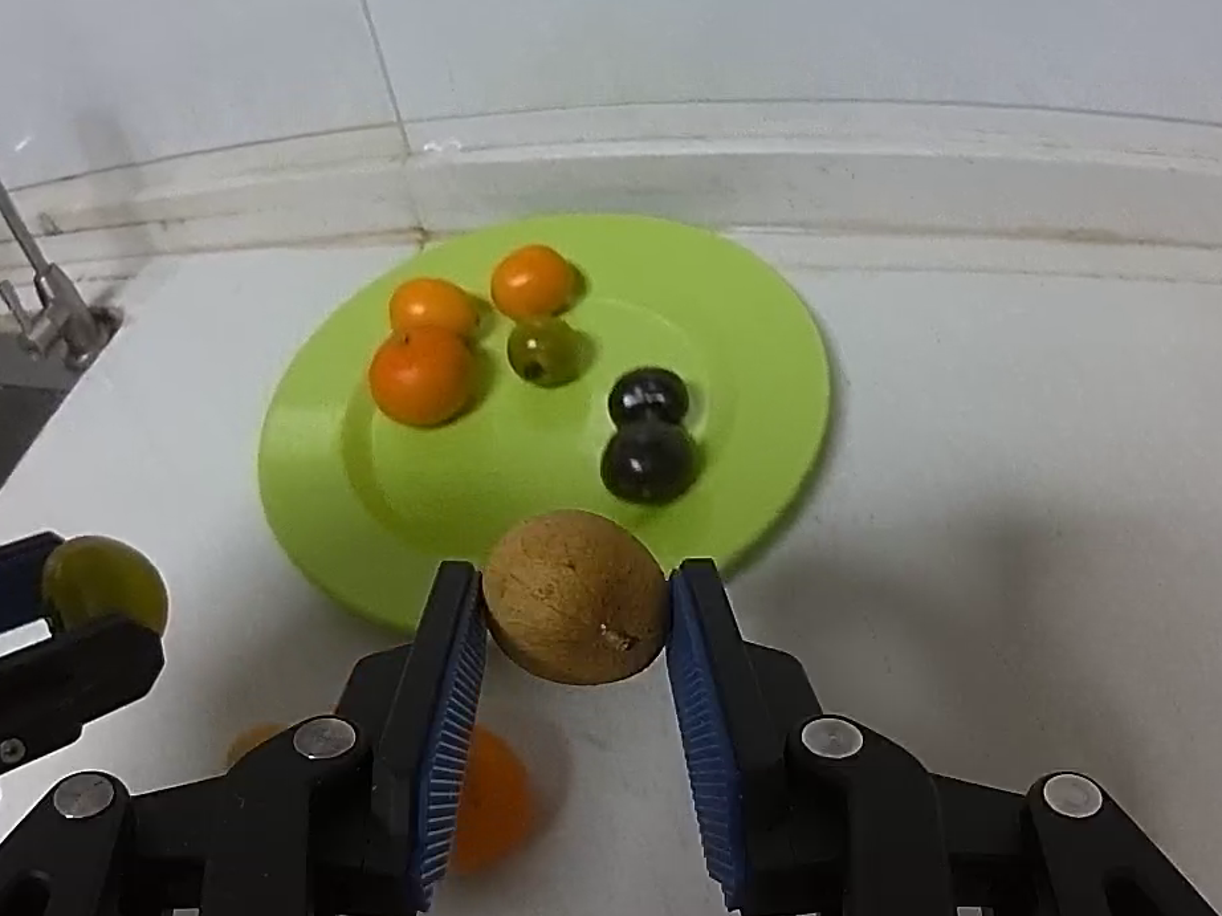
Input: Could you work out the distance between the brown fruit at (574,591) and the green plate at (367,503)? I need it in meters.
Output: It's about 0.197 m.
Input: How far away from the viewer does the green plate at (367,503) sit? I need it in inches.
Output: Somewhere near 11.3 in.
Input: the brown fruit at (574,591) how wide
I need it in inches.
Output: I'd put it at 1.0 in.
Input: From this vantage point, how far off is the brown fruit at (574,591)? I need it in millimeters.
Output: Estimated at 107 mm.
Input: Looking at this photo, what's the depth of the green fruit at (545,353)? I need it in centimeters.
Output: Approximately 30.8 cm.
